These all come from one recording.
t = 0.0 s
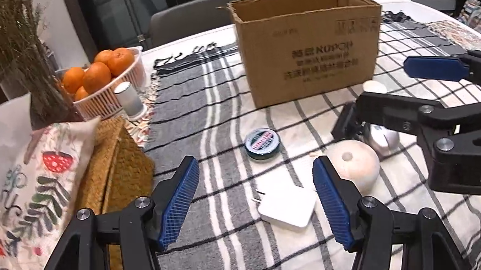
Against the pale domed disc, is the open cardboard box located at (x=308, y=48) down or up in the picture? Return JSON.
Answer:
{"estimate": "up"}
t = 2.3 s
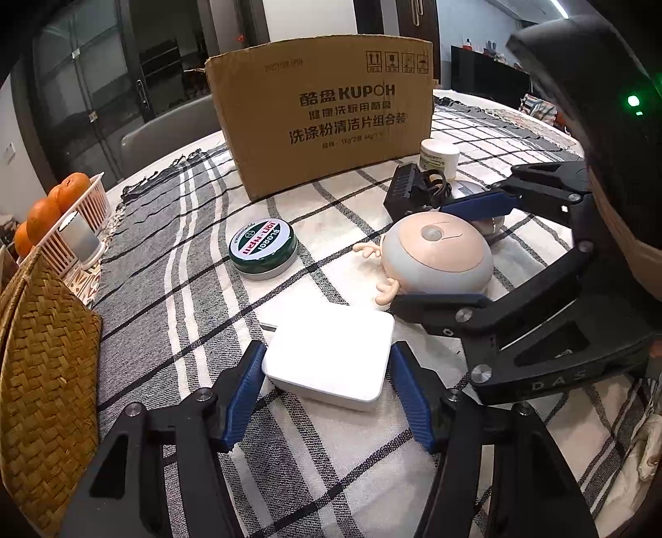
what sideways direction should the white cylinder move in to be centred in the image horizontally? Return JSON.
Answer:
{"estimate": "left"}
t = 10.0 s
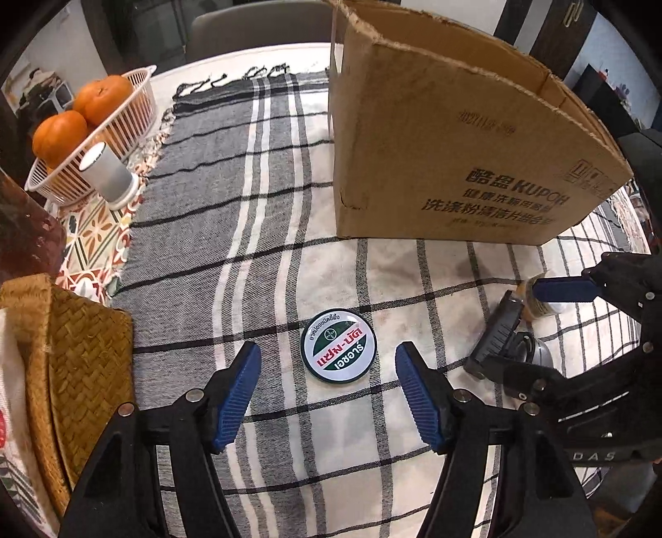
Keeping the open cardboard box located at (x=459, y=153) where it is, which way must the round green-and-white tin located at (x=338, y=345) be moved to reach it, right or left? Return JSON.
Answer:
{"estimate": "right"}
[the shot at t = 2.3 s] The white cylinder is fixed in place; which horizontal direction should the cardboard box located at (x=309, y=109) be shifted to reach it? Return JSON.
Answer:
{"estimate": "right"}
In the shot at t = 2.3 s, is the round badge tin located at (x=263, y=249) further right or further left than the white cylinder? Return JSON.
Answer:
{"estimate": "left"}
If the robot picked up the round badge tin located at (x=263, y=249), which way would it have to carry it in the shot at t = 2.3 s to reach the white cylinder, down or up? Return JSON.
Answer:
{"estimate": "up"}
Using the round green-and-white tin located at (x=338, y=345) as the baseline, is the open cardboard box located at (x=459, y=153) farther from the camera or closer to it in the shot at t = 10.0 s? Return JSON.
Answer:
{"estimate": "closer"}
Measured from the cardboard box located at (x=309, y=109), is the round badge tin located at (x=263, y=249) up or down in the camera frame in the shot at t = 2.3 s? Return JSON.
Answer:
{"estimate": "down"}
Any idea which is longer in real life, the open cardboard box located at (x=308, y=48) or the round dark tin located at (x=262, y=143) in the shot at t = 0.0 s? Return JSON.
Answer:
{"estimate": "open cardboard box"}
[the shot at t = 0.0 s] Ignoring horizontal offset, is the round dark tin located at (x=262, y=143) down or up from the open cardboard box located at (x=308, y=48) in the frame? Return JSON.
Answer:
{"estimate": "down"}
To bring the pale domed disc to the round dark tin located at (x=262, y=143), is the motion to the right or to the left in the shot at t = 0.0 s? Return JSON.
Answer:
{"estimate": "left"}
